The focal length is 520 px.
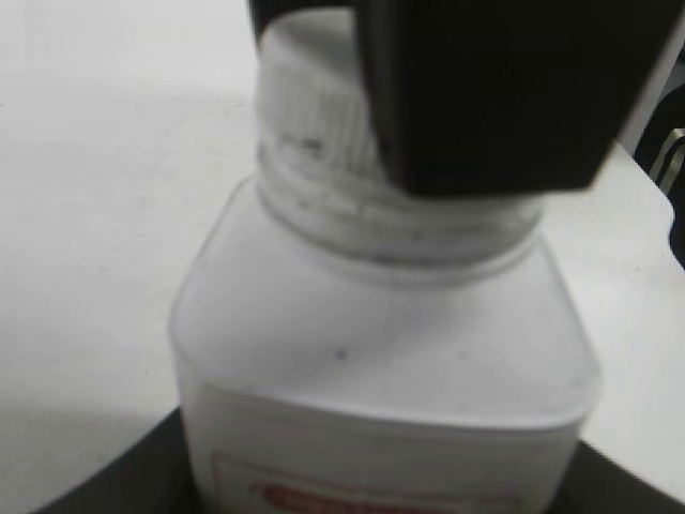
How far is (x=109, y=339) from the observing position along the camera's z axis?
0.600ft

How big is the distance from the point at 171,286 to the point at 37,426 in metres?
0.07

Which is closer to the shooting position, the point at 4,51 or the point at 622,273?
the point at 622,273

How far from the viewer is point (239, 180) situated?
0.28 meters

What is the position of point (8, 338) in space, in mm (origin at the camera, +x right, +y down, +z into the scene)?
(-112, 33, 178)

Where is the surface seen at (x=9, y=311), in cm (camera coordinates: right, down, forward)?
(-11.8, 2.5, 18.8)

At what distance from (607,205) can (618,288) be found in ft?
0.26

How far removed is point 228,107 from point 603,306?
0.827ft

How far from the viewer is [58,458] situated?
0.15m

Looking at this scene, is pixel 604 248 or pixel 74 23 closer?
pixel 604 248

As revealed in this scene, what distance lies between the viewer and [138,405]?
164 millimetres

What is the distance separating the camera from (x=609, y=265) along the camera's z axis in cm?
25.1

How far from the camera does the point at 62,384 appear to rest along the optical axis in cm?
16.6

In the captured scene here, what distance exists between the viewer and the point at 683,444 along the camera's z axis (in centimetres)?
17.3

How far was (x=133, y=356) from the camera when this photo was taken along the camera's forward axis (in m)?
0.18

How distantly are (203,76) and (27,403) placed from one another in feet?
0.93

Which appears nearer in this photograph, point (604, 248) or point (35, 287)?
point (35, 287)

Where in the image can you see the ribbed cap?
[310,103]
